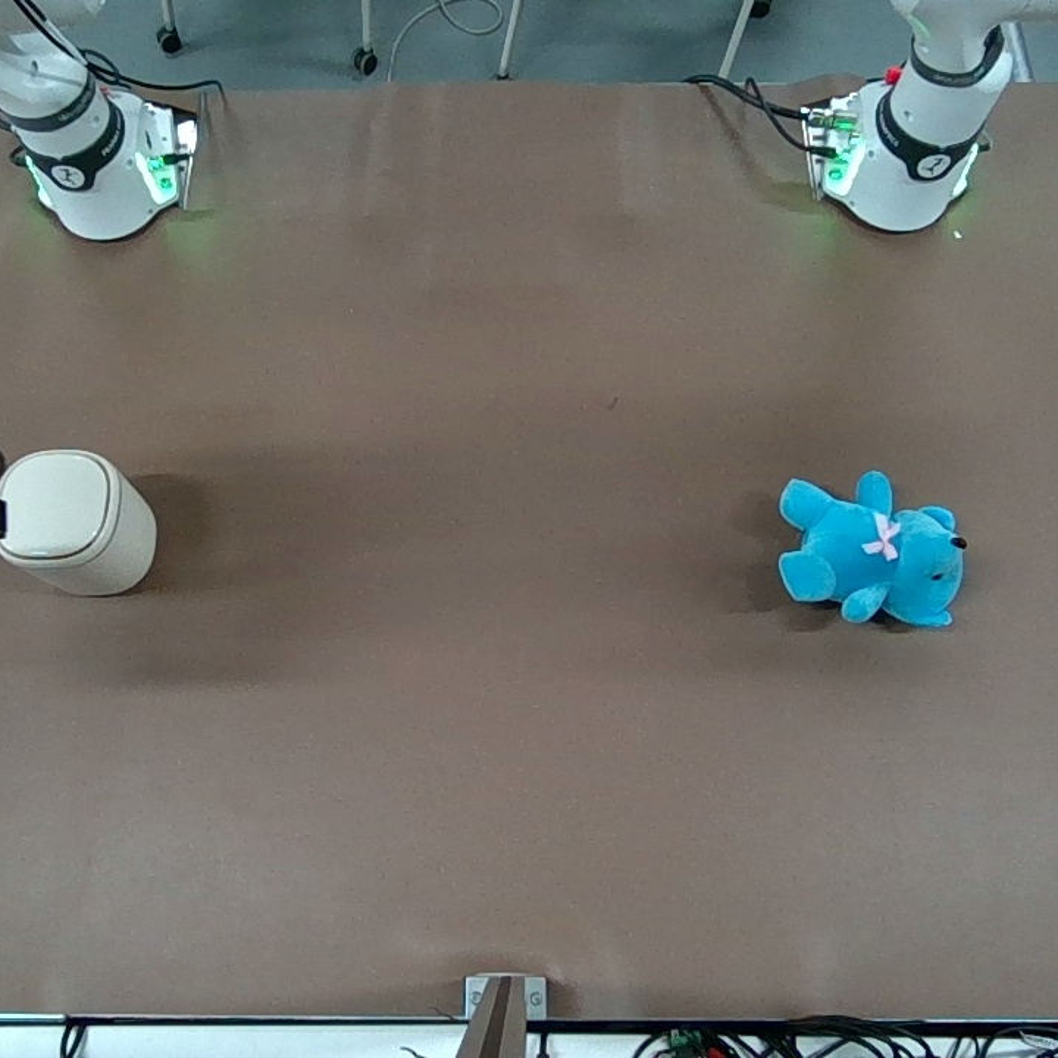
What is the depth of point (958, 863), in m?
1.00
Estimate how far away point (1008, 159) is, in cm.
130.6
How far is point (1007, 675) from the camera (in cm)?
106.7
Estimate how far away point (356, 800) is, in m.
1.04
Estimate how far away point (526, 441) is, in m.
1.18
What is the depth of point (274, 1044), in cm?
96.2
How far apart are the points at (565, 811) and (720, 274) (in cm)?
70.8
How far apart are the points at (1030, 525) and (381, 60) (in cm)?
197.4
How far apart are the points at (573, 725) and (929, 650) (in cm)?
40.4
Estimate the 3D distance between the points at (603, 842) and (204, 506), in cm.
59.9
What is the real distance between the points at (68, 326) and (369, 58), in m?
1.52
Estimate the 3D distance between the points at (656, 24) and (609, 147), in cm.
141.9
